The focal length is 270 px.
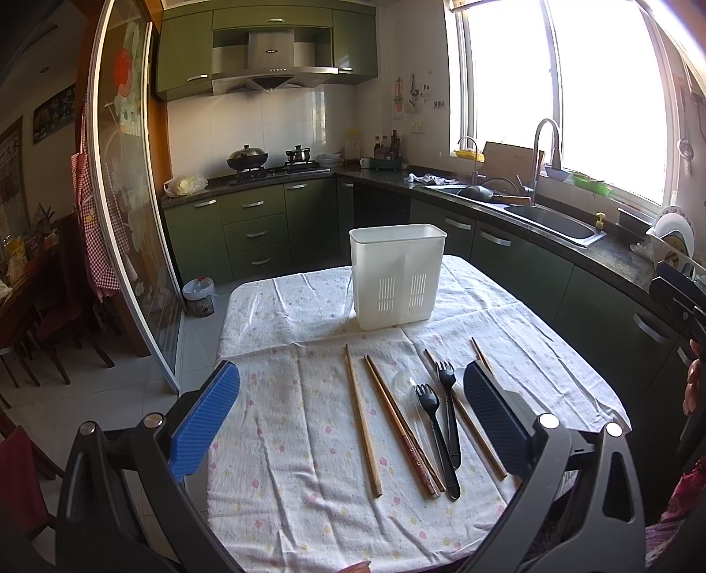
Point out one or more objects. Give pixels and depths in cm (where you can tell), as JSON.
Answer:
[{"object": "sink", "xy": [556, 223], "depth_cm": 91.7}, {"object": "glass sliding door", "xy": [128, 221]}, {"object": "white plastic utensil holder", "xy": [398, 276], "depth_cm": 41.1}, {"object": "white floral cloth", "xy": [287, 441], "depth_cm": 27.8}, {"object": "clear spoon", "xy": [405, 382]}]

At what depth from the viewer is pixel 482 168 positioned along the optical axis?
4.310ft

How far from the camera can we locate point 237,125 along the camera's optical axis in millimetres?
1861

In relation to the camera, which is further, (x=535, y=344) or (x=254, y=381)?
(x=535, y=344)

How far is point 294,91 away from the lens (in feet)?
6.285

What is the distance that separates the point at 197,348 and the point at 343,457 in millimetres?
1500

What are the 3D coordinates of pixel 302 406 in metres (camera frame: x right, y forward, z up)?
(-0.063, 0.324, -0.151)

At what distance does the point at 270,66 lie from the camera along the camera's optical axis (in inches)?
57.61

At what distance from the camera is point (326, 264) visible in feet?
7.402

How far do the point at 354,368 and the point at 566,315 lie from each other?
68.8 cm

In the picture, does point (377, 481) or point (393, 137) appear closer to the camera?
point (377, 481)

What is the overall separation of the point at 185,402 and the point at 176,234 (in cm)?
194.3

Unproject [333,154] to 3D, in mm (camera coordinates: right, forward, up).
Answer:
(-161, 2347, 1278)

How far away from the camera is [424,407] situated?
12.00 inches

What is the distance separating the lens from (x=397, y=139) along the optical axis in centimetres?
188.7

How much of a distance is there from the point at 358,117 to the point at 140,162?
6.425ft

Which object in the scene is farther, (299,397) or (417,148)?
(417,148)

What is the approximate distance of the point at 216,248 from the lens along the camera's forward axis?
5.838ft
